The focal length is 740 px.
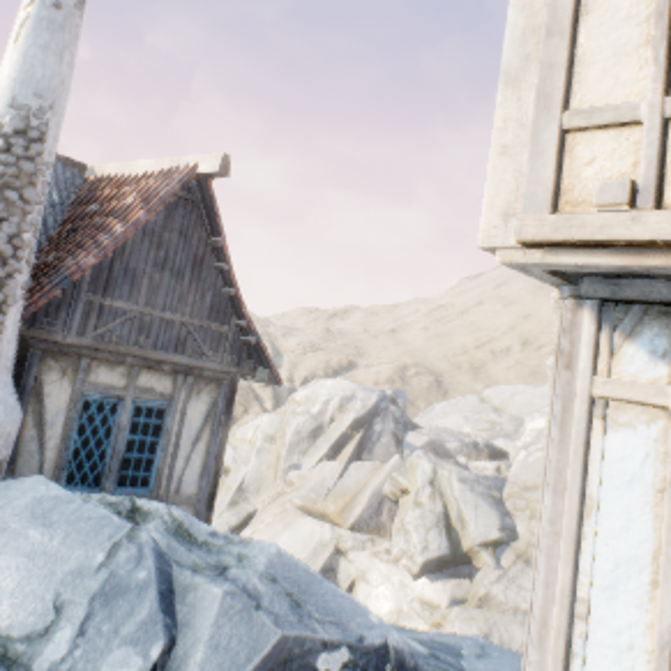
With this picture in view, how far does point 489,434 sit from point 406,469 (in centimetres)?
882

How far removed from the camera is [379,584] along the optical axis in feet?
108

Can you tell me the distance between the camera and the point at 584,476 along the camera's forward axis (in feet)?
12.1

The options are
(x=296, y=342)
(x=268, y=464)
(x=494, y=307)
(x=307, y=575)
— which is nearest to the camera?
(x=307, y=575)

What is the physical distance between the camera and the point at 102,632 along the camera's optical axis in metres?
6.68

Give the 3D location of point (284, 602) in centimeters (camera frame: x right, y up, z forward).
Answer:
(-50, -236, 727)

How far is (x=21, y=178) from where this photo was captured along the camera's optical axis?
8371mm

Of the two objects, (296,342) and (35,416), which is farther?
(296,342)

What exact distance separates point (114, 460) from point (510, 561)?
81.9 feet

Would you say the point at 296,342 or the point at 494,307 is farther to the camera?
the point at 494,307

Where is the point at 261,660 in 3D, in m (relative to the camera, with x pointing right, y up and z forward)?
(-0.66, -2.65, 6.76)

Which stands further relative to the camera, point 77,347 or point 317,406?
point 317,406

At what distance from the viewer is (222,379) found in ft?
39.5

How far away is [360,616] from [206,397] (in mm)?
4993

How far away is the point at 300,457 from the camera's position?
39.7 m

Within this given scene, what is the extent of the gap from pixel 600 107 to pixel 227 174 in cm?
782

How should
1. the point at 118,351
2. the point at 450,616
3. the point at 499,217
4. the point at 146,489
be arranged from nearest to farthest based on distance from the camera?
the point at 499,217 < the point at 118,351 < the point at 146,489 < the point at 450,616

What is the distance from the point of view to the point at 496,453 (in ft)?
127

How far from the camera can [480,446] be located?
128 ft

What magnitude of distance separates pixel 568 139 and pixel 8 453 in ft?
25.0

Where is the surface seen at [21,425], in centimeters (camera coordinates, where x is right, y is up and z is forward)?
(-401, -109, 943)

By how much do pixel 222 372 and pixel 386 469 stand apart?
26.7m

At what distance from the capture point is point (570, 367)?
3819 mm
